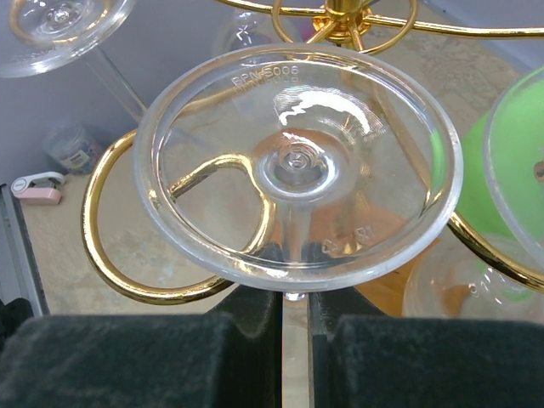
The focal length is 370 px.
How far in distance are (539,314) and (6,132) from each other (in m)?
0.676

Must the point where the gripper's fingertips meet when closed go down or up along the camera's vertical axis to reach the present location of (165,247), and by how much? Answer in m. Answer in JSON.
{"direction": "down", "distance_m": 0.038}

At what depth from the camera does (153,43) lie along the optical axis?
528 mm

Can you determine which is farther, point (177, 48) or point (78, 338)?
point (177, 48)

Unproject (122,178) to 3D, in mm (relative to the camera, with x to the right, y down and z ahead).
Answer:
(-212, -36, 545)

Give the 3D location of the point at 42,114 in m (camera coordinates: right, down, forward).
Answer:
(-0.312, -0.122, 0.526)

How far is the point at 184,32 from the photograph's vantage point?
53.8 centimetres

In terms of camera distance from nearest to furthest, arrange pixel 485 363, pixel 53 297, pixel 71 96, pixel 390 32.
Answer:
1. pixel 485 363
2. pixel 53 297
3. pixel 71 96
4. pixel 390 32

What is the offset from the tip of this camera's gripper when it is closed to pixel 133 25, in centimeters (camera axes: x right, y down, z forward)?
(-19.1, -25.1, 35.0)

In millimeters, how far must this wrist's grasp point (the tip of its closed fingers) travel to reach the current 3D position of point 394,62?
494

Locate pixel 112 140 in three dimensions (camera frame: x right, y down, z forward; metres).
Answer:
(-0.251, -0.100, 0.606)

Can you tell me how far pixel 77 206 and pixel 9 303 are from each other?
0.473ft

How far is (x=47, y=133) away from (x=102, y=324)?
0.602m

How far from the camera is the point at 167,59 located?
554 mm

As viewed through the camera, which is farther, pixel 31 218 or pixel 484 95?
pixel 31 218

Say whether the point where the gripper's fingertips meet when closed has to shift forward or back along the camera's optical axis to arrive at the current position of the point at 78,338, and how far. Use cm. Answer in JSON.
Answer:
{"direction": "back", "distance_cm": 11.4}

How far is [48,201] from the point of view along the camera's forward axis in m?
0.537

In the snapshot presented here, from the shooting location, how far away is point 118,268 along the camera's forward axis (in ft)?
1.572

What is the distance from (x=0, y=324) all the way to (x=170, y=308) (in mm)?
200

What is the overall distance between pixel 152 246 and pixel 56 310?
0.449 feet

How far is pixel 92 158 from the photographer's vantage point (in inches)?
21.75

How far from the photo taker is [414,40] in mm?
563

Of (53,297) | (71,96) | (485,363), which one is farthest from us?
(71,96)

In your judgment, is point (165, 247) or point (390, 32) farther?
point (390, 32)

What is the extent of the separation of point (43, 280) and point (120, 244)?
10.6 centimetres

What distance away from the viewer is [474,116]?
47.8 centimetres

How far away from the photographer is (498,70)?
0.506m
